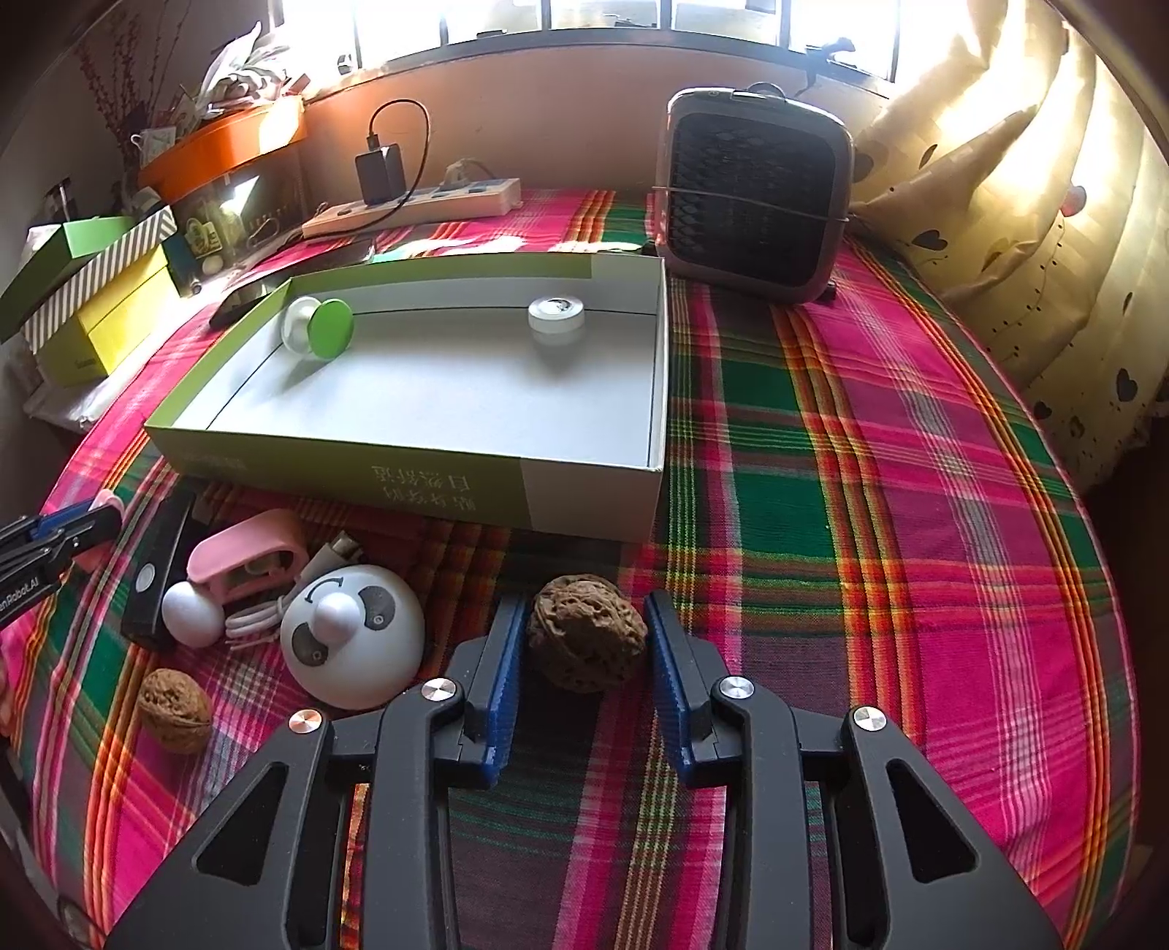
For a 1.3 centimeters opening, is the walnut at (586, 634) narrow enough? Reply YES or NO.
NO
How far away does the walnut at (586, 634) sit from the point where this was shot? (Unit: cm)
10.0
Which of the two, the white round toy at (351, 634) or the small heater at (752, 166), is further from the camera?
small heater
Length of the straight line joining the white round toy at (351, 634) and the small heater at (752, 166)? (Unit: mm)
282
